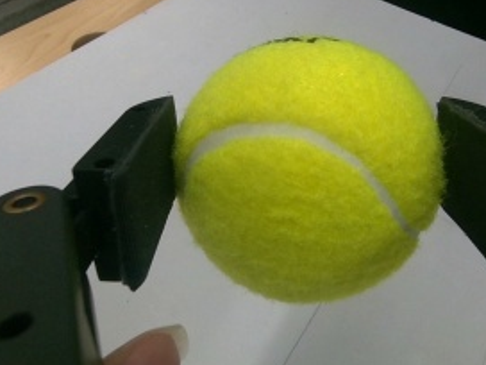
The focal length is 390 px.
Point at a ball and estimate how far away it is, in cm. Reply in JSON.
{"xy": [308, 165], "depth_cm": 6.5}
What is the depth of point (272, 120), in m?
0.068
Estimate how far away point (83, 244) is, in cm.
7.2
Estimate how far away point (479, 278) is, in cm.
24.8
